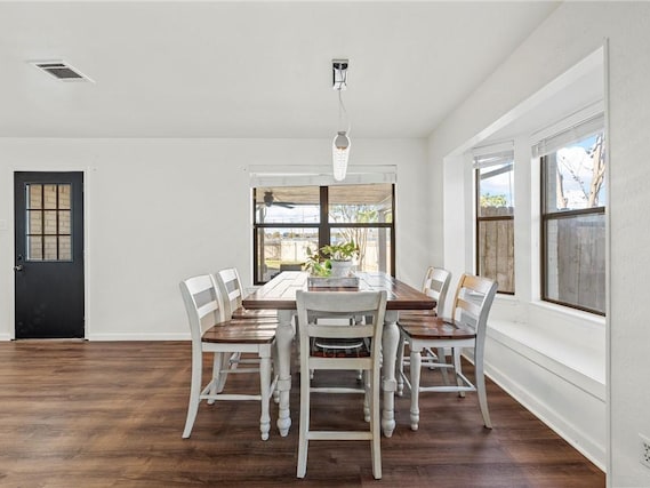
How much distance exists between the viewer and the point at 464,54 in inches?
105

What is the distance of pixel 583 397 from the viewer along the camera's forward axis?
7.32ft

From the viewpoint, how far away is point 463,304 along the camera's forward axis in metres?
2.80

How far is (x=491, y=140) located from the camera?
396 cm

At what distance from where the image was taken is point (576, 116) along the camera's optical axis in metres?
3.08

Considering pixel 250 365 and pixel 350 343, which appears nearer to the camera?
pixel 350 343

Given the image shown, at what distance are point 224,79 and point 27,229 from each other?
3379 mm

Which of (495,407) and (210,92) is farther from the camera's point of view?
(210,92)

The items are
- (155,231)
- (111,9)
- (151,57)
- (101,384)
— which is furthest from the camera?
(155,231)

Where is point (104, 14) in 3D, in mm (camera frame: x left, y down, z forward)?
(1170, -1219, 2210)

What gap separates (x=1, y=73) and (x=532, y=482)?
4.17 metres

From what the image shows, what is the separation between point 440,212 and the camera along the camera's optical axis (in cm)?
436

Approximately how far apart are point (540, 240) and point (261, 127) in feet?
9.62

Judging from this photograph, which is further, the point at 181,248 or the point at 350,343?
the point at 181,248

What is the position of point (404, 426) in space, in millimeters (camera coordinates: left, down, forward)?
(-486, 1109, 2512)

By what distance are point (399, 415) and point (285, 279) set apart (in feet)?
4.58

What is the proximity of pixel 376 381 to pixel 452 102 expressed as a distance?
2.63 meters

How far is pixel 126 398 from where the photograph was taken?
3.00m

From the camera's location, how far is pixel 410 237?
4876 millimetres

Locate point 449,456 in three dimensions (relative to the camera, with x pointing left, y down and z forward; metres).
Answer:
(-0.66, 1.12, 2.18)

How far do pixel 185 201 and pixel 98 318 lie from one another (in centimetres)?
168

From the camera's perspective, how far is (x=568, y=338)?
3098 mm

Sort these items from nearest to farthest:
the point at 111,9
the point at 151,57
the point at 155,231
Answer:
the point at 111,9 < the point at 151,57 < the point at 155,231
